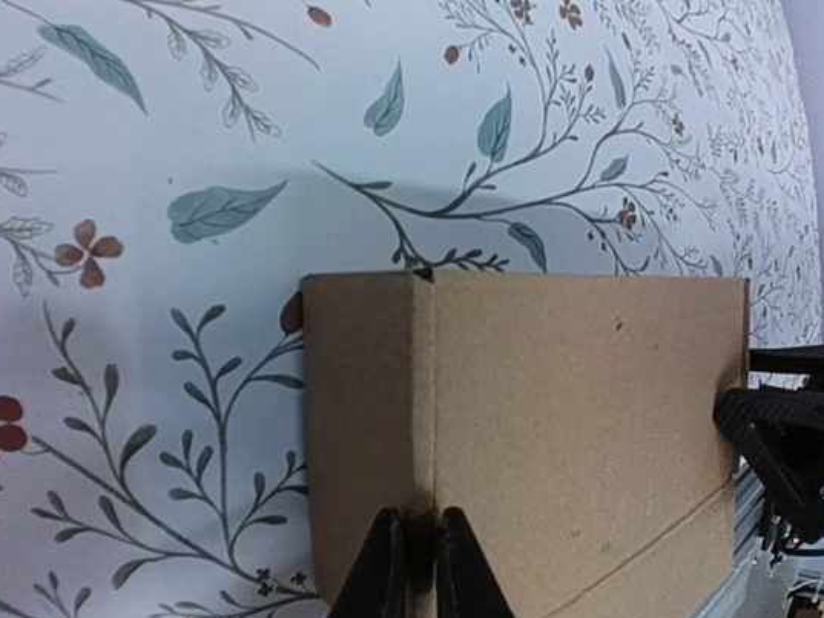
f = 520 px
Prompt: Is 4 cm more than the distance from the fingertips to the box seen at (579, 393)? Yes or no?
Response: No

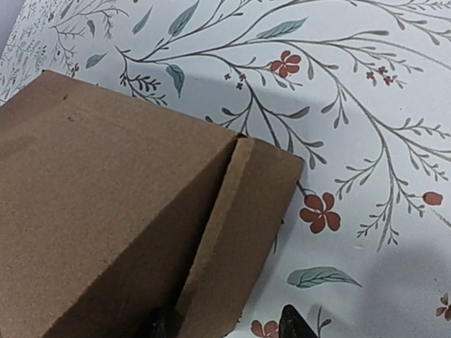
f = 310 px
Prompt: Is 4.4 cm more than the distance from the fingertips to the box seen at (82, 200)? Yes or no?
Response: No

